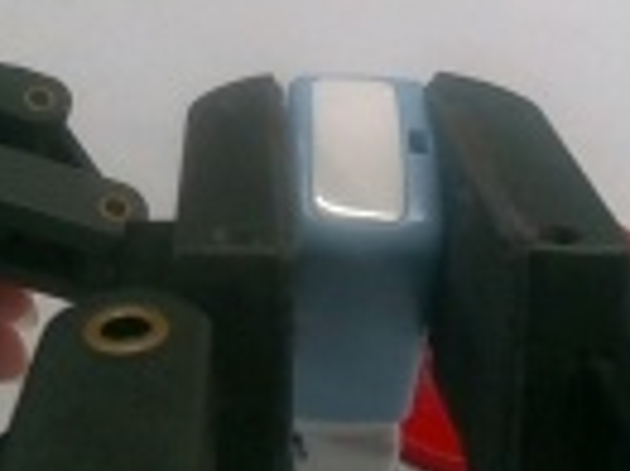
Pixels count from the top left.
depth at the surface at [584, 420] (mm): 77
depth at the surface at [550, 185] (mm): 78
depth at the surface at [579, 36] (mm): 322
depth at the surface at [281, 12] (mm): 358
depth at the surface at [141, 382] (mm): 64
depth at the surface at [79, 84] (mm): 341
